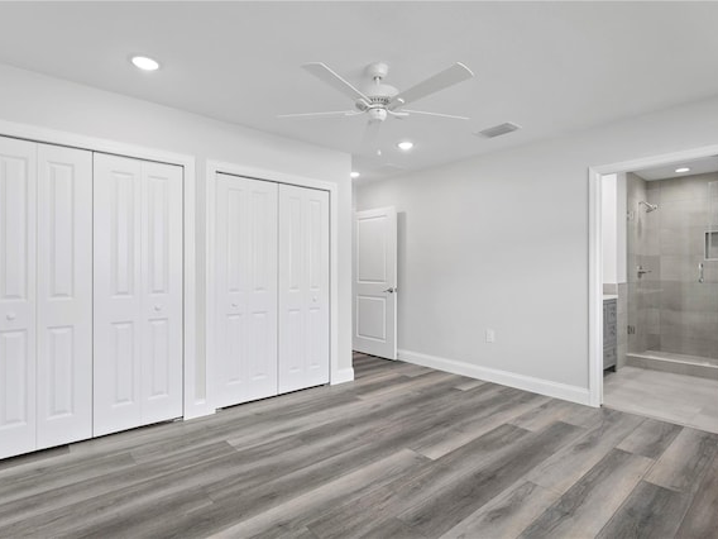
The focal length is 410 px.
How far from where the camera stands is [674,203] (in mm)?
5394

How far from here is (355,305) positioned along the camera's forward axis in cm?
599

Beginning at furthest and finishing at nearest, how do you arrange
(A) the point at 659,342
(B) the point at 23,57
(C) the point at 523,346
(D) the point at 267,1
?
(A) the point at 659,342, (C) the point at 523,346, (B) the point at 23,57, (D) the point at 267,1

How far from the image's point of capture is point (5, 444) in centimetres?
266

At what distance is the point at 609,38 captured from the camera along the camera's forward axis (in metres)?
2.25

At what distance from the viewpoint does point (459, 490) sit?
2262 millimetres

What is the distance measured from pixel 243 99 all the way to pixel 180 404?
8.10 feet

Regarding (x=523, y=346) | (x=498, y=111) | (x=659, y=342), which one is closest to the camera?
(x=498, y=111)

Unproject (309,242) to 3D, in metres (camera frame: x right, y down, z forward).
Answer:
(-0.51, -0.28, 4.18)

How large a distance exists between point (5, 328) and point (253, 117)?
230 cm

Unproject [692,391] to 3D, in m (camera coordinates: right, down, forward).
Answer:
(3.37, 1.23, 4.02)

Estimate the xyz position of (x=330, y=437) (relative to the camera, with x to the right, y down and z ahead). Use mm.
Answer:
(-205, 1228, 2989)

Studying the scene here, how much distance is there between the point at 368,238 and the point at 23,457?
4.18 m

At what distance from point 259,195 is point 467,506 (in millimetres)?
2979

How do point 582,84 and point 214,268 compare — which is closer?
point 582,84

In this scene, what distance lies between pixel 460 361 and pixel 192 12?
4.13 meters

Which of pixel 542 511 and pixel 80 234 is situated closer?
pixel 542 511

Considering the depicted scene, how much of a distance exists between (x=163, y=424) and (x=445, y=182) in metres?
3.88

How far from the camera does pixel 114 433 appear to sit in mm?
3063

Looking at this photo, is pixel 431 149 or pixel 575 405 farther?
pixel 431 149

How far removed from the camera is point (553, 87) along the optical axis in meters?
2.87

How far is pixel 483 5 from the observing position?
6.52 feet

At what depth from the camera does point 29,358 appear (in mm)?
2741
